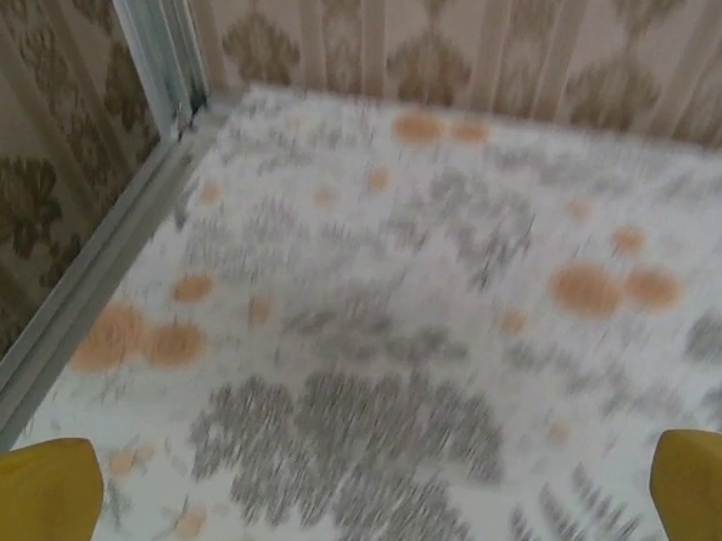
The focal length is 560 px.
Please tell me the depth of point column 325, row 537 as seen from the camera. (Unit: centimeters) approximately 25.4 cm
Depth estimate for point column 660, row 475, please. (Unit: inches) approximately 3.6 in
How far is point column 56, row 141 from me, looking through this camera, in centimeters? approximately 38.4 cm
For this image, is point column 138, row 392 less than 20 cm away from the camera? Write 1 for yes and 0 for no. 0
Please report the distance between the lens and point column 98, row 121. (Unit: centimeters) approximately 42.2 cm
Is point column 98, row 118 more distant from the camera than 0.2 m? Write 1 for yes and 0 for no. 1
